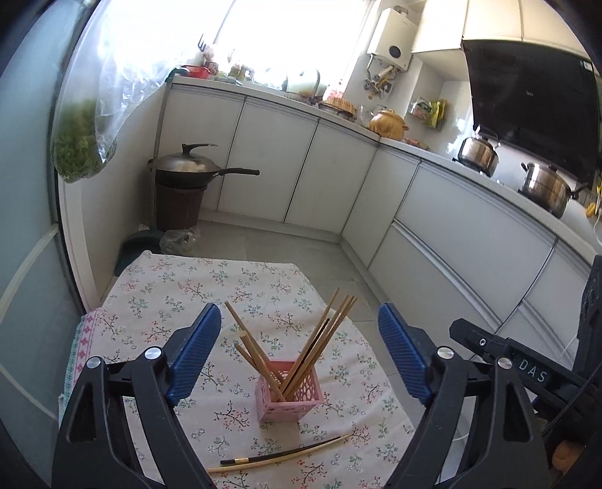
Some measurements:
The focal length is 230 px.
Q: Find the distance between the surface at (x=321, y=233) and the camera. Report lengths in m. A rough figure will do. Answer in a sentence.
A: The camera sees the surface at (x=321, y=233) at a depth of 1.51 m.
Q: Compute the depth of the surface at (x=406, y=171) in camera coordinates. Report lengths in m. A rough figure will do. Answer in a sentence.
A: The range from the camera to the surface at (x=406, y=171) is 1.02 m.
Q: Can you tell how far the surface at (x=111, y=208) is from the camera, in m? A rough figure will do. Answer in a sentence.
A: The distance from the camera to the surface at (x=111, y=208) is 0.61 m.
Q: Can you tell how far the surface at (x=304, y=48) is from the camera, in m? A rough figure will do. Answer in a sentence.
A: Relative to the camera, the surface at (x=304, y=48) sits at a depth of 1.29 m.
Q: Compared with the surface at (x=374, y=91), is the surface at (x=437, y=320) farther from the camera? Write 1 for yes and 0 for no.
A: 0
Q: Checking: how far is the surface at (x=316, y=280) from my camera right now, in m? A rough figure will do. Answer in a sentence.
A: Seen from the camera, the surface at (x=316, y=280) lies at a depth of 1.16 m.
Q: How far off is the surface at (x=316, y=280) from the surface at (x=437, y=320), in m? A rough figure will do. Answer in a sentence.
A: The distance from the surface at (x=437, y=320) to the surface at (x=316, y=280) is 0.62 m.
